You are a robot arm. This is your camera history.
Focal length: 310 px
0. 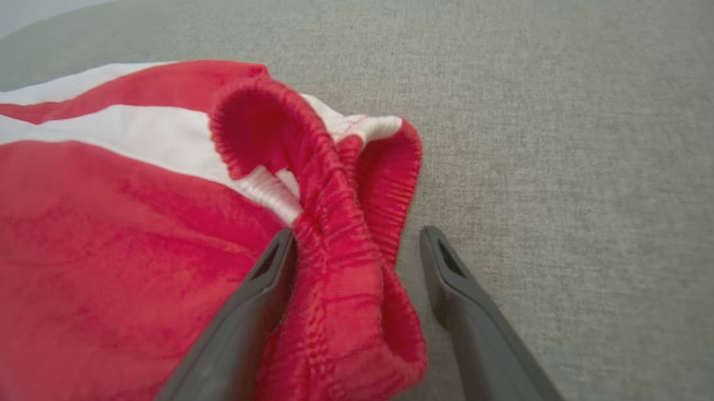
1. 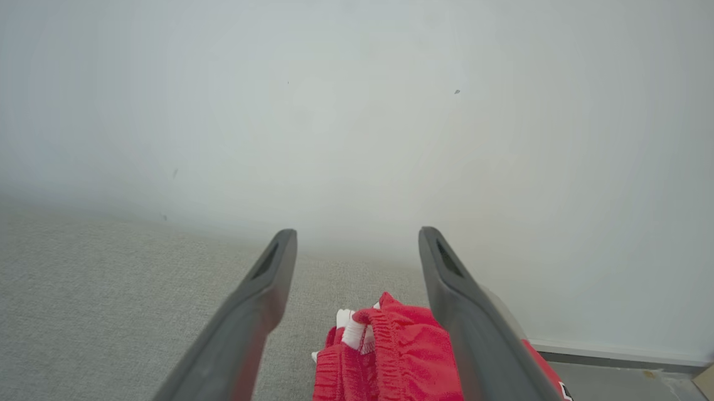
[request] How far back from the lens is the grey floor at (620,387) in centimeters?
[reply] 68 cm from the camera.
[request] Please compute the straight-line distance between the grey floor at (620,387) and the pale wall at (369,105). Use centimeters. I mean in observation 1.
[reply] Roughly 92 cm.
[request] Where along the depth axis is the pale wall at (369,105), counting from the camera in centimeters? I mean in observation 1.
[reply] Maybe 43 cm.
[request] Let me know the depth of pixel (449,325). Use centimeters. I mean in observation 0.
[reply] I'd say 8 cm.
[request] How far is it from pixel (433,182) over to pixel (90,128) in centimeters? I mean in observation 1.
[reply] That's roughly 51 cm.
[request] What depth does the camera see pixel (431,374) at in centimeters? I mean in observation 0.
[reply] 8 cm, roughly.
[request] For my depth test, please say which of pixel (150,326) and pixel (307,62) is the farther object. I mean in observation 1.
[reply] Pixel (307,62) is further away.
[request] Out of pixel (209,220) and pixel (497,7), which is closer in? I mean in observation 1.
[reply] Pixel (497,7) is closer.
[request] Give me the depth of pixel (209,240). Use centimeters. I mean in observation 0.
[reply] I'd estimate 11 cm.
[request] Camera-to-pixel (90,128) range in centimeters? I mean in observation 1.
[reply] It's about 46 cm away.
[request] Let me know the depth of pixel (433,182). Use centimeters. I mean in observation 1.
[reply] Its depth is about 47 cm.
